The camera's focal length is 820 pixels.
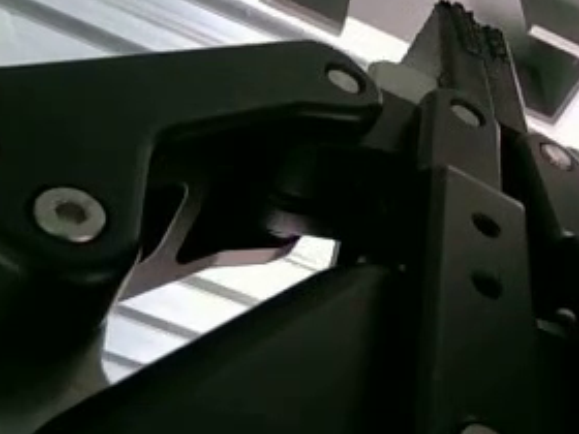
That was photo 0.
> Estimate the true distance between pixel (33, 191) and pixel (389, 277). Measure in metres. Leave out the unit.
0.038
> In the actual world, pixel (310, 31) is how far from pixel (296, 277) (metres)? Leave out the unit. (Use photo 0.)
0.148
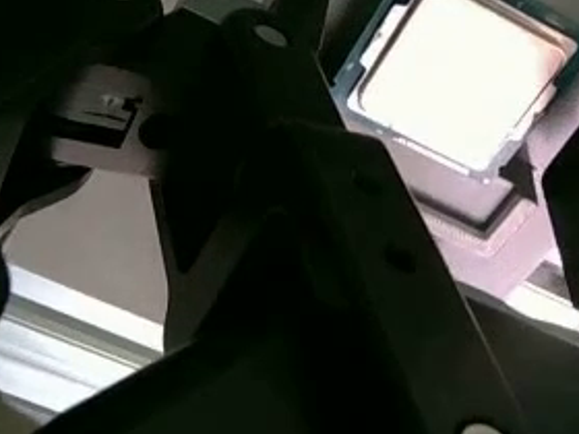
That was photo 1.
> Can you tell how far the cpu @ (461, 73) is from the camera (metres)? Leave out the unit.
0.141
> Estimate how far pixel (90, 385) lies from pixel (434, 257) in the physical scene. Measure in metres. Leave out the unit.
0.180
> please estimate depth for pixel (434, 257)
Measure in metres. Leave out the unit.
0.084
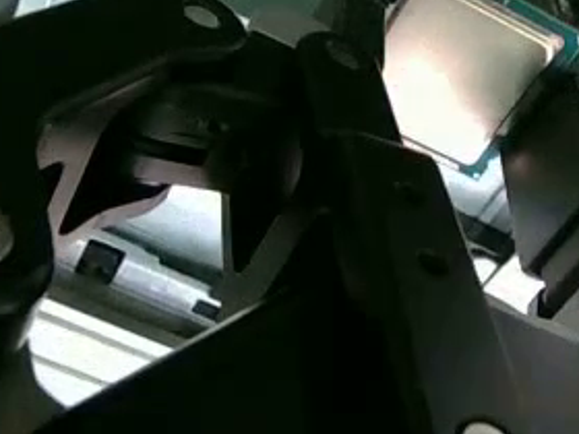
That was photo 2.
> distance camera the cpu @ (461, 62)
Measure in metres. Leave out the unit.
0.143
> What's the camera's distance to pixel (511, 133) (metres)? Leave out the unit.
0.151
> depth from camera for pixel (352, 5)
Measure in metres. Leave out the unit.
0.130
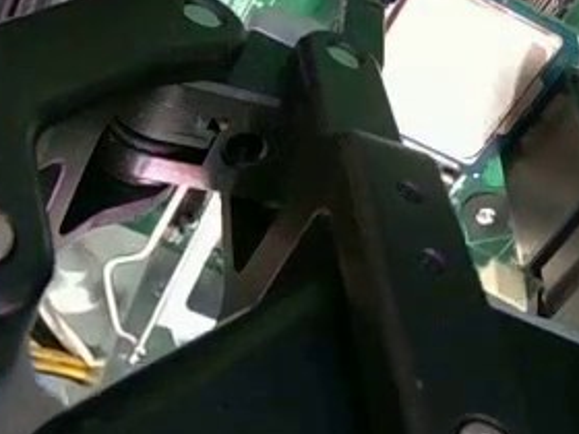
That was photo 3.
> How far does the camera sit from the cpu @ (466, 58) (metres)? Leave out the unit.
0.144
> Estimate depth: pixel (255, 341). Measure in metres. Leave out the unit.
0.073
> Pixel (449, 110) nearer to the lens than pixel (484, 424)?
No.
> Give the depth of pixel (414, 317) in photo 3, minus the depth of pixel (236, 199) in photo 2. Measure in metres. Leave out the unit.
-0.041
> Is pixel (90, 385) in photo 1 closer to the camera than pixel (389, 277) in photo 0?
No.
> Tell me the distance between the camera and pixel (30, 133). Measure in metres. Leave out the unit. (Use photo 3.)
0.080
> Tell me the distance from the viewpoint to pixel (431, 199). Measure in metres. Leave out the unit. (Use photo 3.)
0.087
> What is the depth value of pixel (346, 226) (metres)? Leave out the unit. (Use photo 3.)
0.084
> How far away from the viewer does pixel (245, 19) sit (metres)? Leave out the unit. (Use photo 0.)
0.352
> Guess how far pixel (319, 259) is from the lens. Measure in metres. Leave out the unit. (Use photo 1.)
0.082
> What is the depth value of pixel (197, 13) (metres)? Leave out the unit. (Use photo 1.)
0.117
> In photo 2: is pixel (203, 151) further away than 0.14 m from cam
No.
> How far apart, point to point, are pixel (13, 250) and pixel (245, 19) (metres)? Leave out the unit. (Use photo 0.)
0.292
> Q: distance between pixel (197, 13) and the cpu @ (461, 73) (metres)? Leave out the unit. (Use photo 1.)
0.050
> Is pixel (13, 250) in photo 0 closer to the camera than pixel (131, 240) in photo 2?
Yes.
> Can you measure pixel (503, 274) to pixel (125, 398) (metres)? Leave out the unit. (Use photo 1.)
0.135
